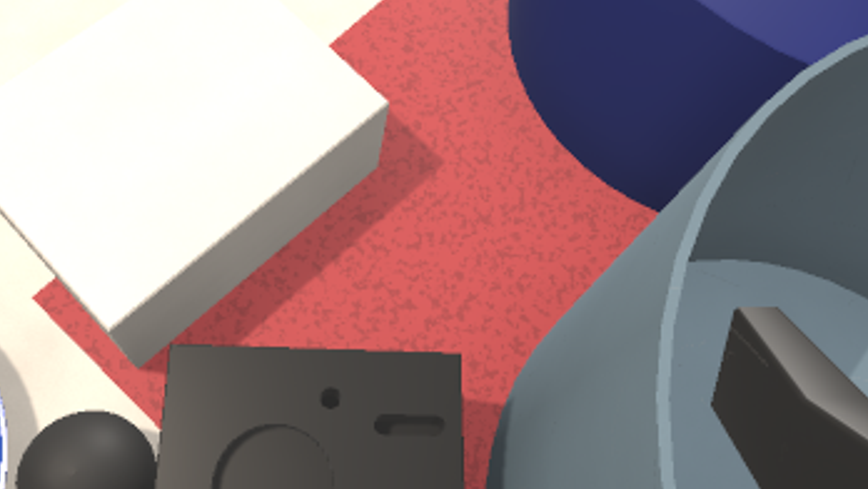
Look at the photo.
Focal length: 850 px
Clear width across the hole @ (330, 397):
7 millimeters
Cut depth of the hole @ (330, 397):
12 millimeters
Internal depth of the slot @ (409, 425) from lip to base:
11 millimeters
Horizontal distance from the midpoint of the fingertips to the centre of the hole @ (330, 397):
28 millimeters
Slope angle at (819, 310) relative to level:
0 degrees
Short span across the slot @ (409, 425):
6 millimeters
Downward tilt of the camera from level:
67 degrees
